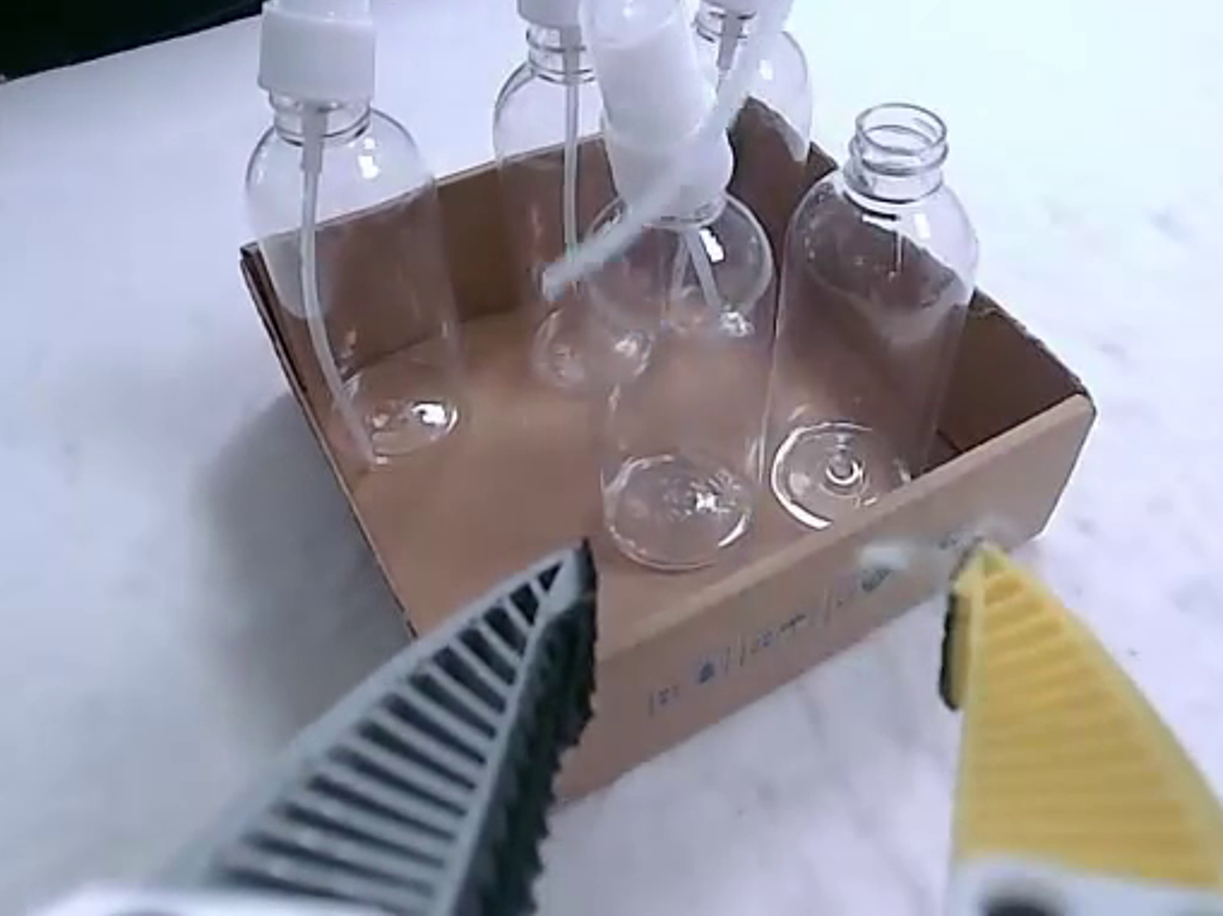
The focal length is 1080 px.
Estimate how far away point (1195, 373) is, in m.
0.336
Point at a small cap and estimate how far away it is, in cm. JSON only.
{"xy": [320, 32], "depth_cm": 22.8}
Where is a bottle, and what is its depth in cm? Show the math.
Pixel: (339, 183)
Edge pixels: (245, 188), (419, 149)
Apparent span = √((419 − 245)² + (188 − 149)²) = 178 px
Real span ≈ 4.1 cm
Distance = focal length × real span / apparent span = 1080 × 4.1 / 178 = 24.9 cm
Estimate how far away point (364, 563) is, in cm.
29.2
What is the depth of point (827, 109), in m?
0.434
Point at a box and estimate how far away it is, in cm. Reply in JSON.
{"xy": [452, 518], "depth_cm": 29.9}
